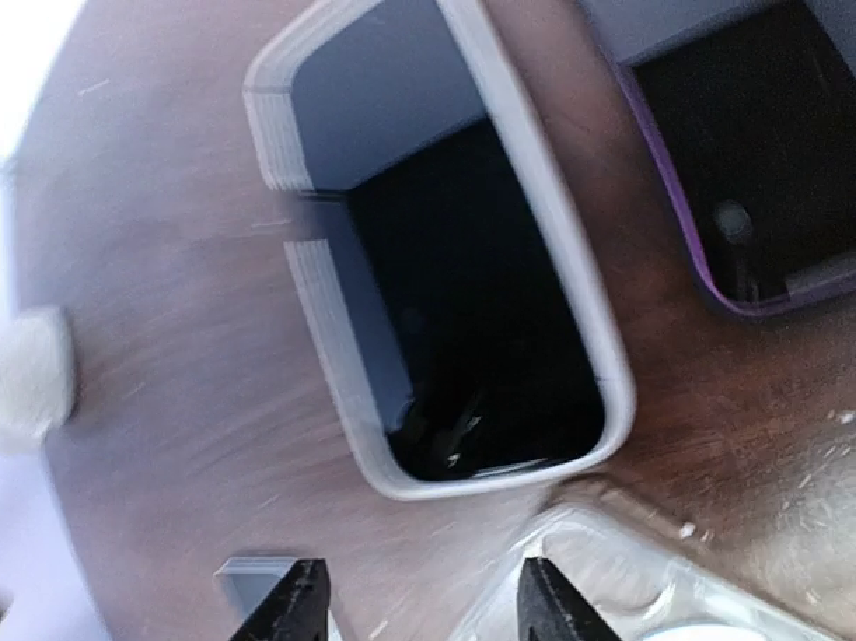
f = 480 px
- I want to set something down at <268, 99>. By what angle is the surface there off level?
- Around 0°
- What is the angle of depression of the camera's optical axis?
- Around 59°
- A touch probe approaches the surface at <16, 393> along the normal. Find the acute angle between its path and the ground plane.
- Around 3°
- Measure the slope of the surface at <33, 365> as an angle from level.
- Around 88°
